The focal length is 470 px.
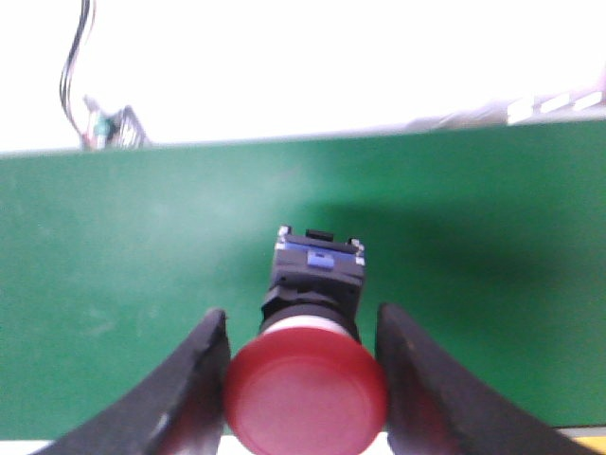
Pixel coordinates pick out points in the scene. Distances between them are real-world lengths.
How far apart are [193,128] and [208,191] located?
81 mm

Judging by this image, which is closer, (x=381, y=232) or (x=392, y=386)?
(x=392, y=386)

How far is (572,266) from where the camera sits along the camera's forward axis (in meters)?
0.222

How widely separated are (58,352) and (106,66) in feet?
0.545

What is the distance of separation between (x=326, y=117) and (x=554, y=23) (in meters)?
0.139

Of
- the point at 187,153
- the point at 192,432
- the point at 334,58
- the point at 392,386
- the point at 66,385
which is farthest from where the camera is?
the point at 334,58

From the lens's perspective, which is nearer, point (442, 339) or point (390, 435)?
point (390, 435)

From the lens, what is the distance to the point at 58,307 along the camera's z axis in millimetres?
238

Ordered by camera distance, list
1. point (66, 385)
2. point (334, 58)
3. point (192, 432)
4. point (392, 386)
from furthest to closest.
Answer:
point (334, 58), point (66, 385), point (392, 386), point (192, 432)

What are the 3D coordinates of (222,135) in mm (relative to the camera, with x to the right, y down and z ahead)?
(-48, -50, 289)

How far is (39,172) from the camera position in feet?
0.739

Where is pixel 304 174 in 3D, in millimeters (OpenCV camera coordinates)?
(2, -20, 220)

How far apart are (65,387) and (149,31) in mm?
205

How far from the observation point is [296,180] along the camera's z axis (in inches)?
8.67

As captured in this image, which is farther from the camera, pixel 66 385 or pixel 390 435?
pixel 66 385

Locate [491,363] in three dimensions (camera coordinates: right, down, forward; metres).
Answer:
(0.095, 0.073, 0.232)

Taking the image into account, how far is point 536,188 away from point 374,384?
159 mm

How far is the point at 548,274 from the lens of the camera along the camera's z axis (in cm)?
22.3

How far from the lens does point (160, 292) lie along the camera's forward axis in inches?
9.22

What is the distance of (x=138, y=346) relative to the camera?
0.240m

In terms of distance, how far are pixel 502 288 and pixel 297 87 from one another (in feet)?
0.525

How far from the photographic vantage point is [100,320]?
238 mm

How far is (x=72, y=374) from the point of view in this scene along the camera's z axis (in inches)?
9.63
